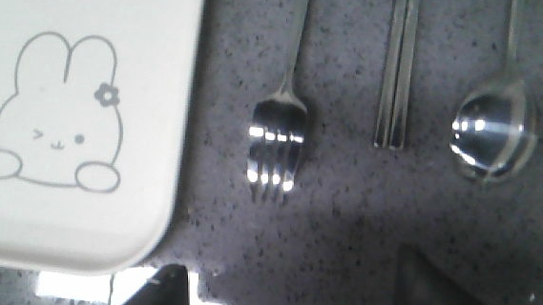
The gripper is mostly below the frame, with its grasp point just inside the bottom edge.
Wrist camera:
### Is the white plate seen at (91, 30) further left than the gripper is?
Yes

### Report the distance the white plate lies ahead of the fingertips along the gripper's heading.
0.133 m

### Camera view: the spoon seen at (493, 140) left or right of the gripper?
Right

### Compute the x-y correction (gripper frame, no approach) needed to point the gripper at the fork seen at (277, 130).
0.008 m to the left, 0.013 m up

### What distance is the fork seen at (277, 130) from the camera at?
0.208 m

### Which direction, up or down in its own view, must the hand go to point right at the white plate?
Up

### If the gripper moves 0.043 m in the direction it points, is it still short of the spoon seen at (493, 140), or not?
Yes

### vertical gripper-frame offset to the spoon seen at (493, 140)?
0.008 m up

